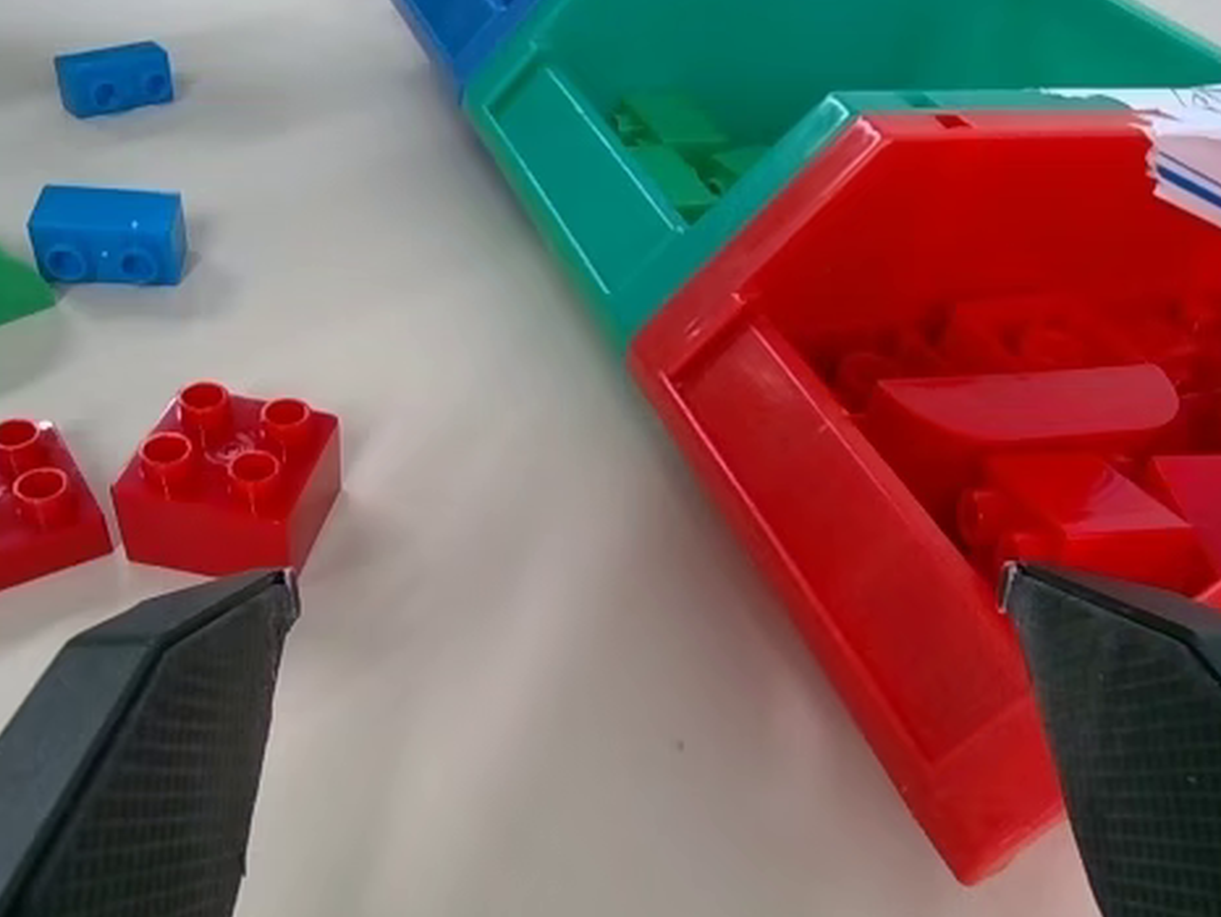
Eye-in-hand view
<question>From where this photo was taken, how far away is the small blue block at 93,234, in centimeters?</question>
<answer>The depth is 25 centimeters.</answer>
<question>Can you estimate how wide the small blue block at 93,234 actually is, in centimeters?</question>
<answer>I'd say 2 centimeters.</answer>
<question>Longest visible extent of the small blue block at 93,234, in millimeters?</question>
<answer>I make the small blue block at 93,234 about 35 millimeters.</answer>
